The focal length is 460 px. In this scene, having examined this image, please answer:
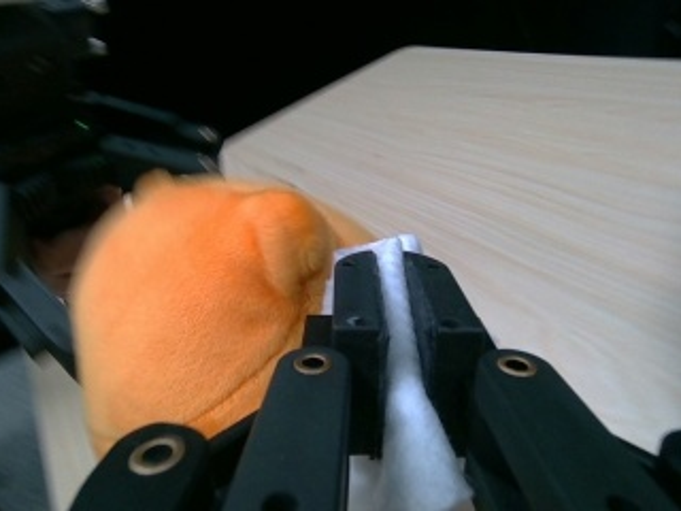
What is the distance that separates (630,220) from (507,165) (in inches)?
4.37

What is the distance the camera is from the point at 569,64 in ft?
1.614

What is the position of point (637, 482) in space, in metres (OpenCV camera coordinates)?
(0.030, 0.023, 0.047)

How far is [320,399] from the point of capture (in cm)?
6.2

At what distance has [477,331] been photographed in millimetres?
75

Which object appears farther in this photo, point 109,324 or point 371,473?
point 109,324

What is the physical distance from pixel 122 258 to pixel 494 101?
17.37 inches

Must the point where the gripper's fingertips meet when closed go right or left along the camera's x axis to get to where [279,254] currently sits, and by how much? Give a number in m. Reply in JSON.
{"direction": "left", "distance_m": 0.025}

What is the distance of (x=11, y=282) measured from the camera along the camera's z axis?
0.136 metres

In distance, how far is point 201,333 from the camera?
0.119 meters

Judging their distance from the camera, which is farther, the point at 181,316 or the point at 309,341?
the point at 181,316

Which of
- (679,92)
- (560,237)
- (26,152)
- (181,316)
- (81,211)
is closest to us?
(181,316)

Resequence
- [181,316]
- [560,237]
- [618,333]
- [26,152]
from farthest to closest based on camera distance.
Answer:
[560,237], [618,333], [26,152], [181,316]

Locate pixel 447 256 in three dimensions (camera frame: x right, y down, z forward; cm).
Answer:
(7.2, 0.1, 31.2)

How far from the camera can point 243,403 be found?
0.102 metres

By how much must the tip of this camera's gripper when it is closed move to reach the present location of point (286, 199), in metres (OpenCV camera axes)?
(-0.024, -0.023, 0.019)

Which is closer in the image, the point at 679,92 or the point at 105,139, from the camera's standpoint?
the point at 105,139

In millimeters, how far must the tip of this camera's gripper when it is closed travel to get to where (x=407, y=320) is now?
18

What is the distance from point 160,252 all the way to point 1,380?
1.706m

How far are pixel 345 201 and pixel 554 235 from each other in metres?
0.173

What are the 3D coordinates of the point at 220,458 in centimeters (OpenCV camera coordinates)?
(-1.6, 2.8, 6.3)

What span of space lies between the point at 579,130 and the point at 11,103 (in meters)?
0.392

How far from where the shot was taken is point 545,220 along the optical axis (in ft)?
1.024

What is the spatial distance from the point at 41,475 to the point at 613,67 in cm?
138.7

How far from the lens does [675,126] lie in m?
0.354

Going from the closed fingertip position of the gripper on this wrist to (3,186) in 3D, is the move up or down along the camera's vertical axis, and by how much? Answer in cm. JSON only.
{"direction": "up", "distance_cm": 3.1}

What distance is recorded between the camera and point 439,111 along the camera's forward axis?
0.490 metres
